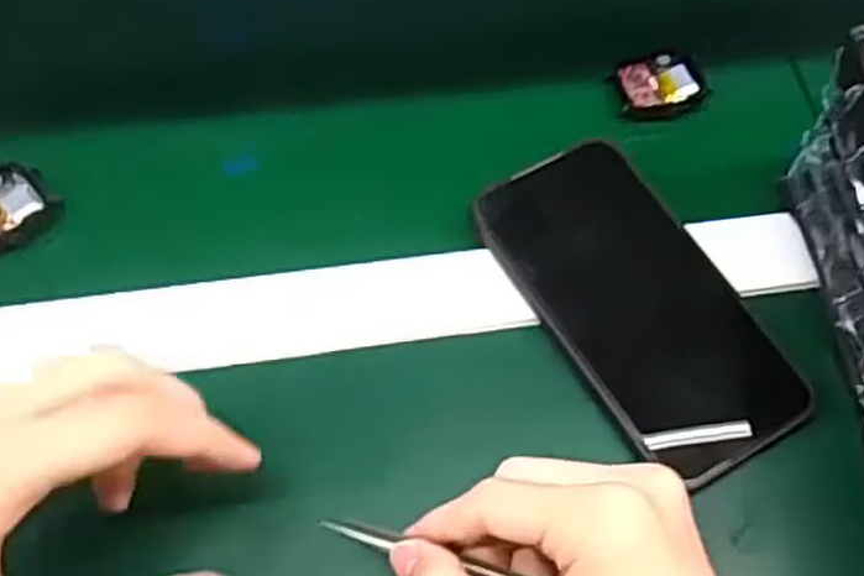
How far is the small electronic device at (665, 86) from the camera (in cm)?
45.4
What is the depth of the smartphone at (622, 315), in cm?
38.9
